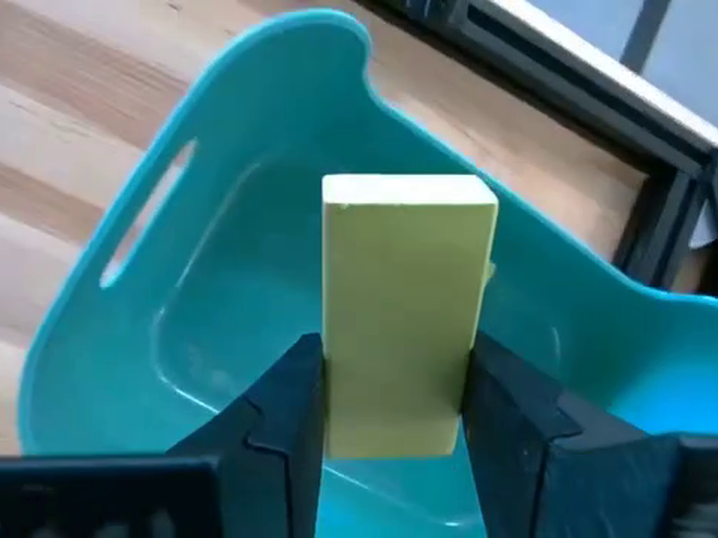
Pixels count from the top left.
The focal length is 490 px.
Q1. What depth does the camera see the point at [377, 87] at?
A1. Around 212 mm

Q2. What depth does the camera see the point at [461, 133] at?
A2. Around 223 mm

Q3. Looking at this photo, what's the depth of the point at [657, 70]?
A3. Around 254 mm

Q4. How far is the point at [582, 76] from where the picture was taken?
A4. Around 218 mm

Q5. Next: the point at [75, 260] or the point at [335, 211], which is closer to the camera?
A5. The point at [335, 211]

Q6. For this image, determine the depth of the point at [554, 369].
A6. Around 232 mm

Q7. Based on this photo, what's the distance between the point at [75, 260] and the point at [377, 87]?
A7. Around 143 mm

